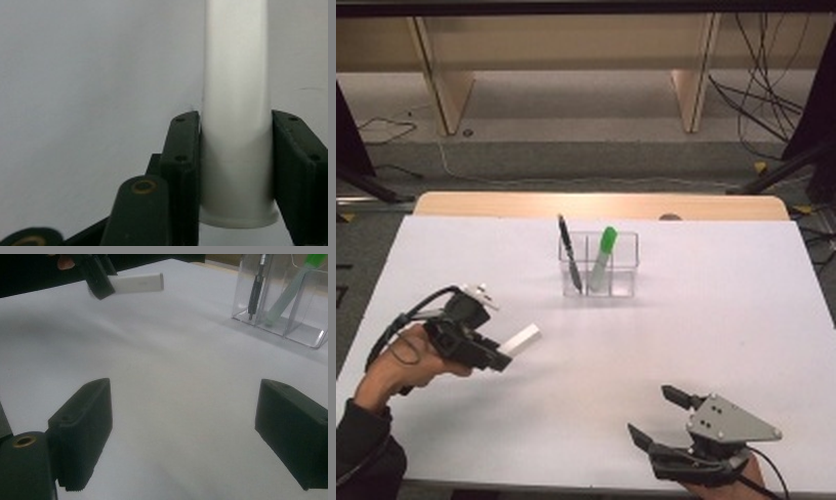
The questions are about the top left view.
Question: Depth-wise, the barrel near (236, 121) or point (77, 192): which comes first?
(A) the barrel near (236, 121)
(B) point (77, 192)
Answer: A

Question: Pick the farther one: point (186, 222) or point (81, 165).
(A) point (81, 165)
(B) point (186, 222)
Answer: A

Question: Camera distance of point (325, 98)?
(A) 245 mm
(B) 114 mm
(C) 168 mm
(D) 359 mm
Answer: C

